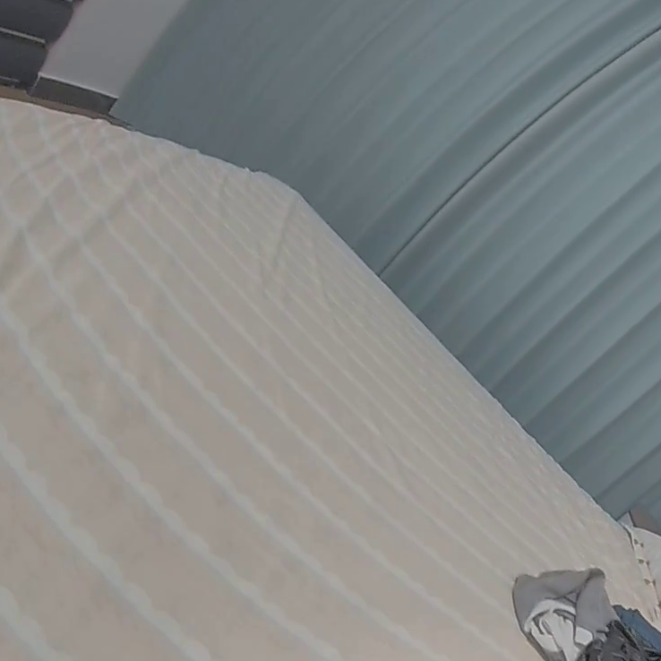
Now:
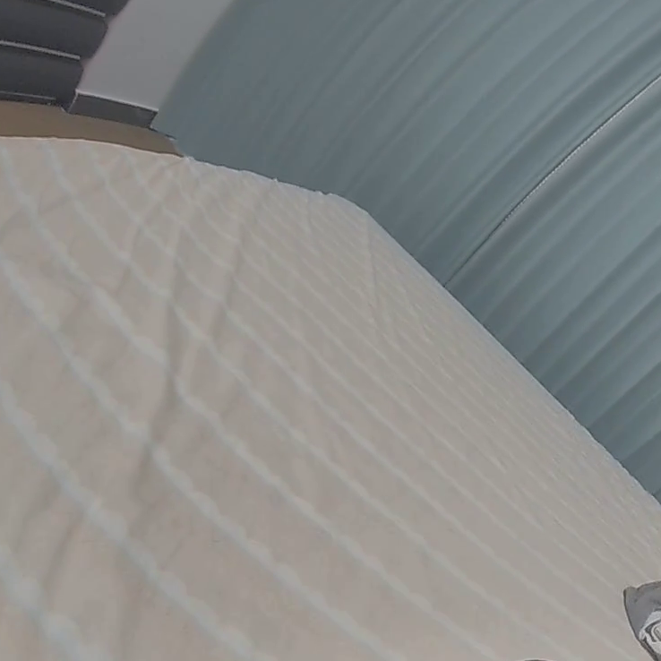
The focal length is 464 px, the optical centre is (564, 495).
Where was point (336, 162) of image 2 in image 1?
[280, 149]
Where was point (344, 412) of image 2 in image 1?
[179, 348]
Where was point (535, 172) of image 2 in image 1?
[476, 159]
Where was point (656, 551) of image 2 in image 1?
[577, 545]
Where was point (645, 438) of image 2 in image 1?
[586, 436]
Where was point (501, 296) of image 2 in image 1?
[439, 282]
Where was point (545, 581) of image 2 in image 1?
[395, 551]
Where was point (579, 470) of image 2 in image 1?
[491, 453]
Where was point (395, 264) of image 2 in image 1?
[314, 240]
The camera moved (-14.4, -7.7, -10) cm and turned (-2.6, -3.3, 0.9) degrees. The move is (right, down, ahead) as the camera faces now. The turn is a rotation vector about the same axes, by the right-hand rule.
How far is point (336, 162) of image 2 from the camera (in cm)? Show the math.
In image 1: (280, 149)
Lens distortion: too large to triangulate
Estimated depth ≈ 142.7 cm
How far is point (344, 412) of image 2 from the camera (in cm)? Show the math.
In image 1: (179, 348)
Lens distortion: too large to triangulate
Estimated depth ≈ 53.7 cm
